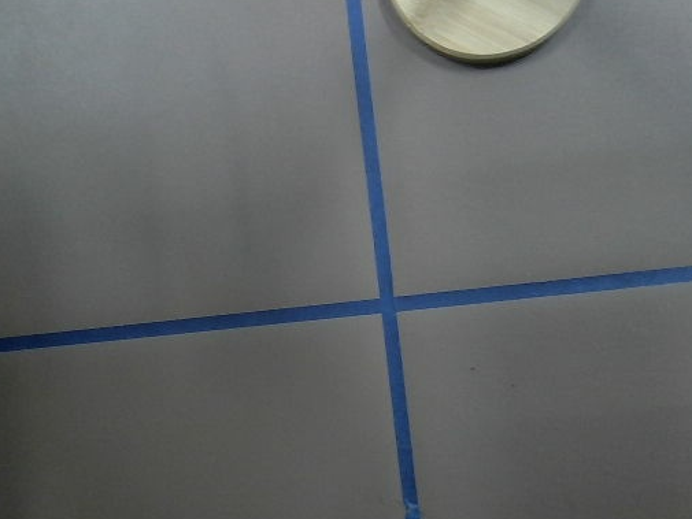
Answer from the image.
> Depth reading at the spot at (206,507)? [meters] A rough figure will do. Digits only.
0.42
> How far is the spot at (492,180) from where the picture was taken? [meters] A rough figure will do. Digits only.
0.41
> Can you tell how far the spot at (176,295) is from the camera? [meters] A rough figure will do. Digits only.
0.43
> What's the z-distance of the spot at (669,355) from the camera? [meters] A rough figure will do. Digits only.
0.40
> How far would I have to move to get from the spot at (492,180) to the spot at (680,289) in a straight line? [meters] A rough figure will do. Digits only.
0.13
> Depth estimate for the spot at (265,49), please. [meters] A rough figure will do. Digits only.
0.43
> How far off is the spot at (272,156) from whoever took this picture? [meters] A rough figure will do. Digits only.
0.43
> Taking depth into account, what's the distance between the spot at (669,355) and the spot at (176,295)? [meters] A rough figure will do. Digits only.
0.32
